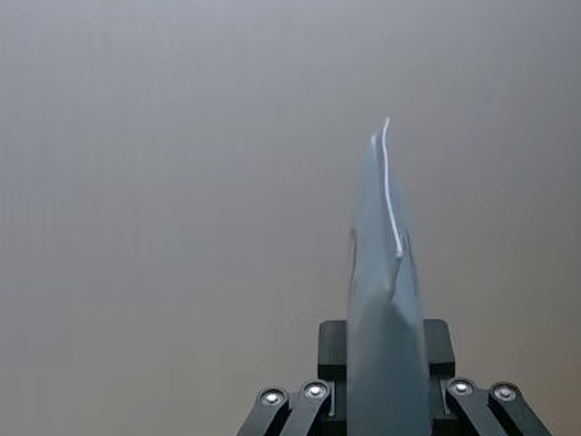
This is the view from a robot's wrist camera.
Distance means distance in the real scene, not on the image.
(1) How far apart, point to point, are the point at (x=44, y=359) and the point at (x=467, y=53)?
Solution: 39 cm
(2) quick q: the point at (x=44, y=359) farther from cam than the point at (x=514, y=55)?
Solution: no
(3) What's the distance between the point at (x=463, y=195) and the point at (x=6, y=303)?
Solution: 34 cm
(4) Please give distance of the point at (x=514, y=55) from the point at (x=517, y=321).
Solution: 23 cm
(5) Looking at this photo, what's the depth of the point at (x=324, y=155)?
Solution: 45 cm
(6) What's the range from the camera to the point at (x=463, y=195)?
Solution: 49 cm
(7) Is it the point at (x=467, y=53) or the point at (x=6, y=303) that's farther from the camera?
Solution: the point at (x=467, y=53)
